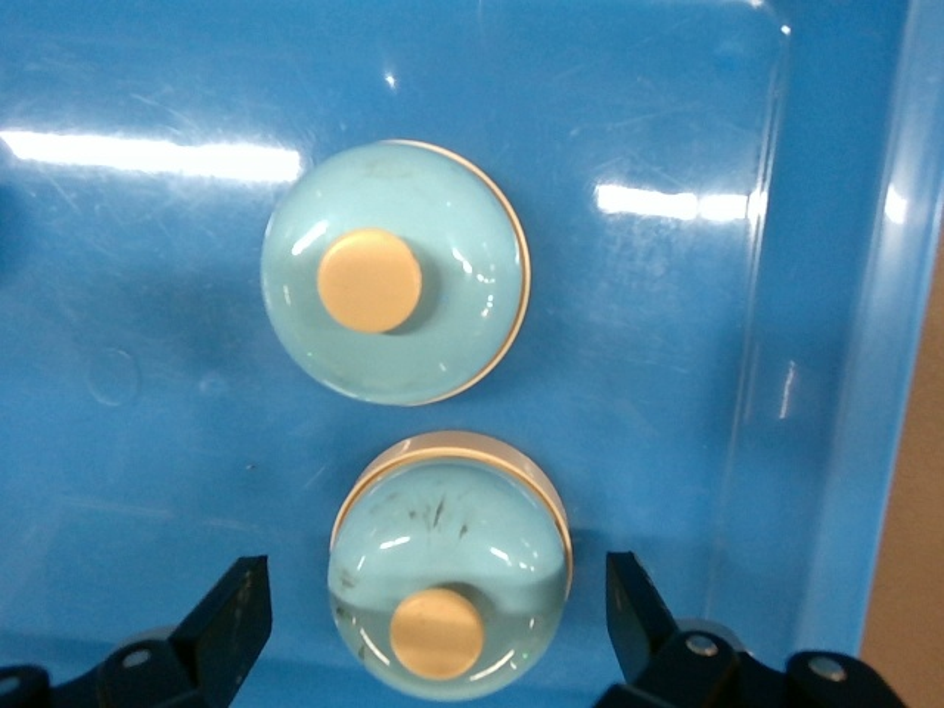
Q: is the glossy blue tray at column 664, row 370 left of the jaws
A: No.
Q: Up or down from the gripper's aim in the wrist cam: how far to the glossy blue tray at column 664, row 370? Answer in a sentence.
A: Viewed through the wrist-mounted camera, the glossy blue tray at column 664, row 370 is displaced vertically from the gripper's boresight by 5.7 cm up.
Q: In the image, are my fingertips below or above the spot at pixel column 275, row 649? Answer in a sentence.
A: In the image, the fingertips are above the spot at pixel column 275, row 649.
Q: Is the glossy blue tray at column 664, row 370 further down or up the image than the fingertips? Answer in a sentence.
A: In the image, the glossy blue tray at column 664, row 370 appears further up.
